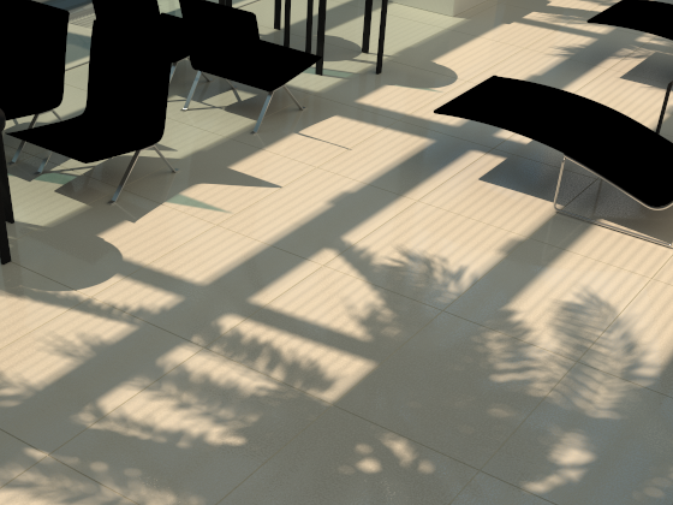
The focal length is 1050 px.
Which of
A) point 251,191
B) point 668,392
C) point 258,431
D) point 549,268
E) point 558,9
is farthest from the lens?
point 558,9

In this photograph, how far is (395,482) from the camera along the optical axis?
4675mm

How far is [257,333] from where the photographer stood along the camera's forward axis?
569cm

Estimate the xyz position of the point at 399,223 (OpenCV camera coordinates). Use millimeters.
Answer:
(407, -178, 6943)

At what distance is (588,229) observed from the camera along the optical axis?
7.02 meters

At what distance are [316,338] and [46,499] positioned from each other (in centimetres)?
181

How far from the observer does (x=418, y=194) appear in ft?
24.1

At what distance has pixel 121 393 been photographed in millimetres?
5142

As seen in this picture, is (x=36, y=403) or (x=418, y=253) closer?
(x=36, y=403)

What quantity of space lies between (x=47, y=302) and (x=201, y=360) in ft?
3.39

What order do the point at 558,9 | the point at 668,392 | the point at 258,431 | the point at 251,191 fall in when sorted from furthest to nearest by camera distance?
the point at 558,9 → the point at 251,191 → the point at 668,392 → the point at 258,431

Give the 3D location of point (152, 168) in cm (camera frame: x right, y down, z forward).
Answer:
(-128, -57, 744)

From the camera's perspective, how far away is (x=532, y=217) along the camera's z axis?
281 inches

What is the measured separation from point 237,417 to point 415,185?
291 centimetres

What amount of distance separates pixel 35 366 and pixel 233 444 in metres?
1.20

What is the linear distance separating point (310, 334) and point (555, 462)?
5.05ft

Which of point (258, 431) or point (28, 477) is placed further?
point (258, 431)

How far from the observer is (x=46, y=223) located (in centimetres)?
666

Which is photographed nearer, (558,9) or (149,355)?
(149,355)

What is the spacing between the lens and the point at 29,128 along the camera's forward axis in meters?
7.44

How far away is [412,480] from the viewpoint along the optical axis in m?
4.69

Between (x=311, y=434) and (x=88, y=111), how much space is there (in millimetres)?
3527

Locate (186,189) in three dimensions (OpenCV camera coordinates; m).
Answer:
(-1.01, -0.41, 7.20)
